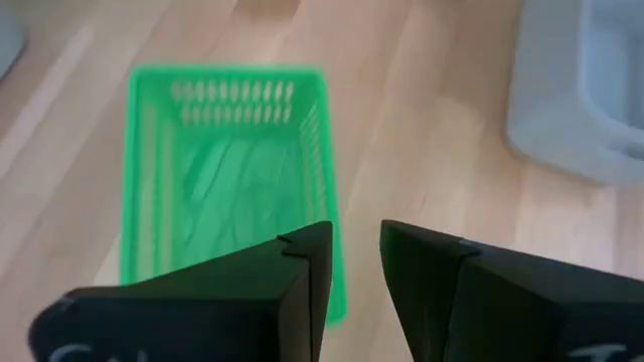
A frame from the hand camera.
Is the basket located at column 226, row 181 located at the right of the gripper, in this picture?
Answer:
No
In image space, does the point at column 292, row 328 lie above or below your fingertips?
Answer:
Below
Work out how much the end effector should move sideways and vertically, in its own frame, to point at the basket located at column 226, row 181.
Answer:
8.2 cm left, then 2.4 cm down
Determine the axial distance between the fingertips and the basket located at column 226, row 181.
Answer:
12.8 cm
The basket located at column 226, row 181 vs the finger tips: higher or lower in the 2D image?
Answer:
Higher
